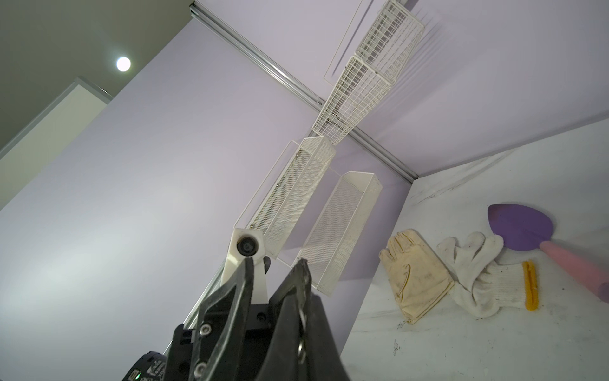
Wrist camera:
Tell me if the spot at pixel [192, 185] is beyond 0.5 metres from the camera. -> Yes.
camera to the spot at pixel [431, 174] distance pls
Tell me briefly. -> Seen from the camera, the spot at pixel [431, 174] lies at a depth of 0.685 metres.
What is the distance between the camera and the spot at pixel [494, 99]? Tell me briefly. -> The distance from the camera to the spot at pixel [494, 99] is 0.449 metres.
